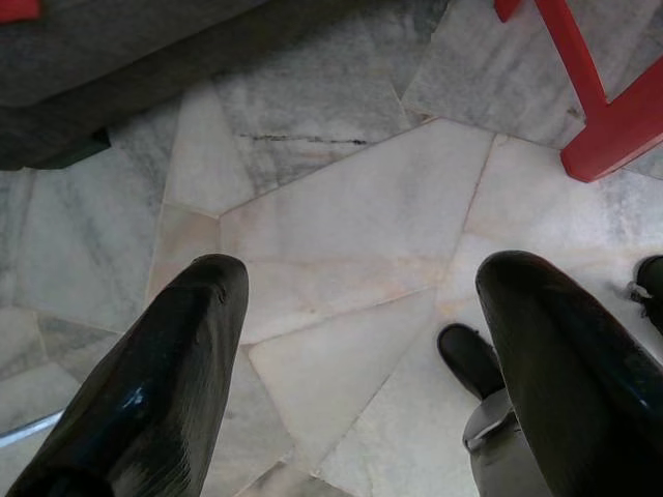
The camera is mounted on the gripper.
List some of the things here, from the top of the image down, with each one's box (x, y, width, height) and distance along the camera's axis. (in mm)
- red chair: [494, 0, 169, 182]; 513 mm
- black shoe: [437, 323, 68, 77]; 622 mm

